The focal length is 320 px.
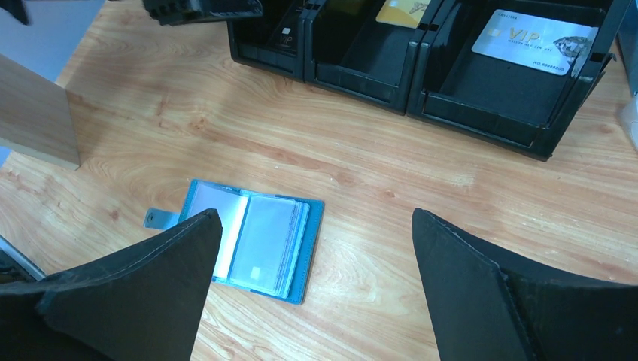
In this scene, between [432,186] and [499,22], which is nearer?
[432,186]

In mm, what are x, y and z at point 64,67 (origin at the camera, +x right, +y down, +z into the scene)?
(-529, -234, 671)

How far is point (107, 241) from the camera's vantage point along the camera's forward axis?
1.409 feet

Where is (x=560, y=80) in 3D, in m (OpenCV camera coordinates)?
(0.218, -0.087, 0.284)

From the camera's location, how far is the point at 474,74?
314 millimetres

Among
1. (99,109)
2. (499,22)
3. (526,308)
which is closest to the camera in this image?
(526,308)

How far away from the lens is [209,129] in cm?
42.8

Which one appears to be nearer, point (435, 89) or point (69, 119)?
point (435, 89)

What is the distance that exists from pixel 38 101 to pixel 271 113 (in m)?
0.413

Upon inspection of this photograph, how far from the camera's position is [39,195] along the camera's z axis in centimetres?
51.9

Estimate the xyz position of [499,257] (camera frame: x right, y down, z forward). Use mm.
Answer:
(50, 21, 87)

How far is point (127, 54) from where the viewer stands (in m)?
0.562

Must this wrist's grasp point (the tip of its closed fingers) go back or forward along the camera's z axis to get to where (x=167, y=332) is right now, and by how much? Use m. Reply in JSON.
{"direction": "back", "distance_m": 0.052}

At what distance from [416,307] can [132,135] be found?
1.484ft

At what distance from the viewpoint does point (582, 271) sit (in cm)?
23.9

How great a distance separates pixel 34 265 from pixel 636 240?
0.692 meters

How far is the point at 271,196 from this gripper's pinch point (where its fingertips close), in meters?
0.205

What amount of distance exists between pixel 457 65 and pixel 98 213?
19.55 inches

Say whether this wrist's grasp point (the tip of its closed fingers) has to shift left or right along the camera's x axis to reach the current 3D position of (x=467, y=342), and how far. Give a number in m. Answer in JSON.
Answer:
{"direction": "right", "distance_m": 0.050}

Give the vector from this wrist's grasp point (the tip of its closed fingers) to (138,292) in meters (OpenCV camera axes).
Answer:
(-0.039, 0.011, -0.067)

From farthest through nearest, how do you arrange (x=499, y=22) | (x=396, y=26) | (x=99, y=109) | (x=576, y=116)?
(x=99, y=109), (x=396, y=26), (x=499, y=22), (x=576, y=116)

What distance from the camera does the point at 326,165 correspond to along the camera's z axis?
0.347m

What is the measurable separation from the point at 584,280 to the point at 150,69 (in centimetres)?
59.3

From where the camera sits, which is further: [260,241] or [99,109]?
[99,109]

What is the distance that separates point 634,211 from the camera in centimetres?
23.9

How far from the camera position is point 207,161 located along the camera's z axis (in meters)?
0.411

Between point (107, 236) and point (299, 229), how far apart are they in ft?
0.941
